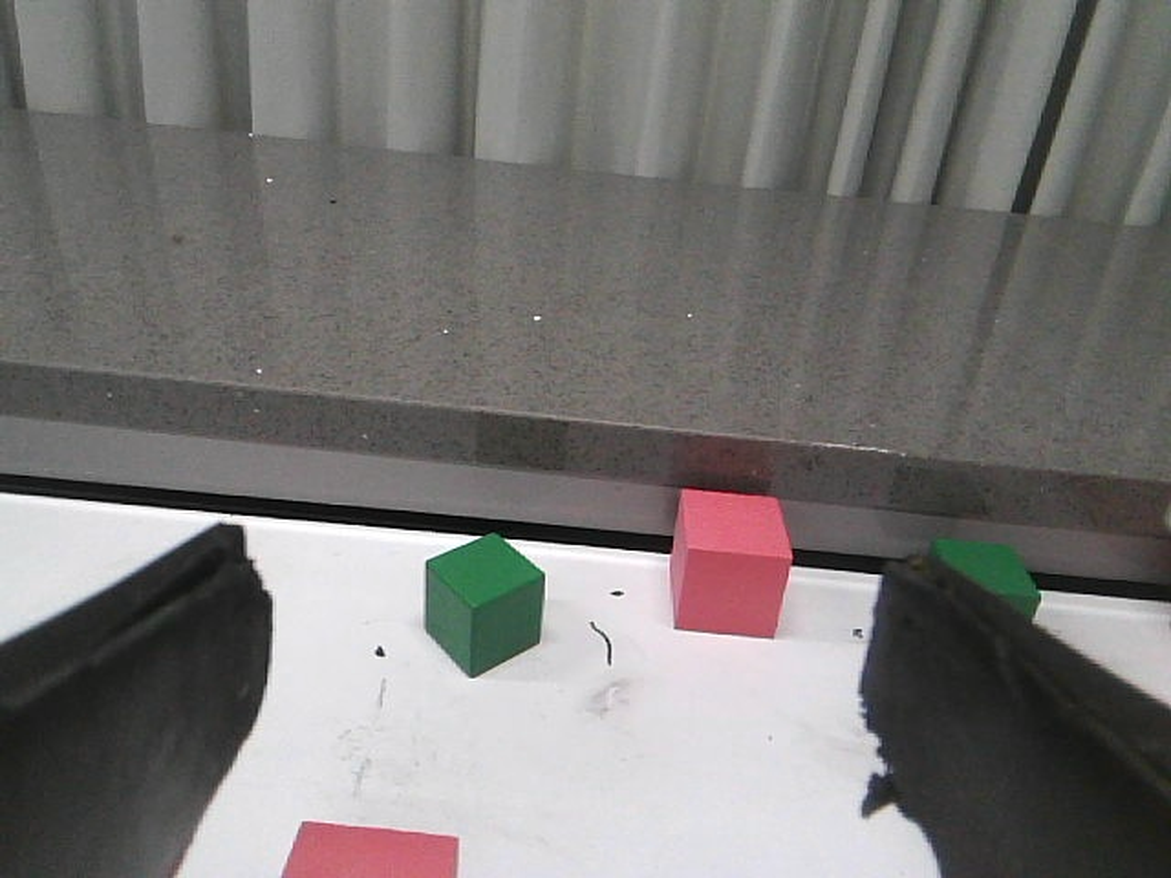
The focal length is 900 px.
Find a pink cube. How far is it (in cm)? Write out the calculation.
Position in the image: (734, 553)
Edges: (724, 631), (737, 495)
Span in the image = sqrt((737 - 724)^2 + (631 - 495)^2) = 137 px
True span ≈ 8.1 cm
Depth = focal length * true span / span in the image = 900 * 8.1 / 137 = 53.2 cm
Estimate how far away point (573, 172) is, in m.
1.076
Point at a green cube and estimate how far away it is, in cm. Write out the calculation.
Position in the image: (485, 589)
Edges: (429, 630), (541, 571)
Span in the image = sqrt((541 - 429)^2 + (630 - 571)^2) = 127 px
True span ≈ 7.2 cm
Depth = focal length * true span / span in the image = 900 * 7.2 / 127 = 51.0 cm
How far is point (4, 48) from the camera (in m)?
1.087
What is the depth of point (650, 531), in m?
0.586
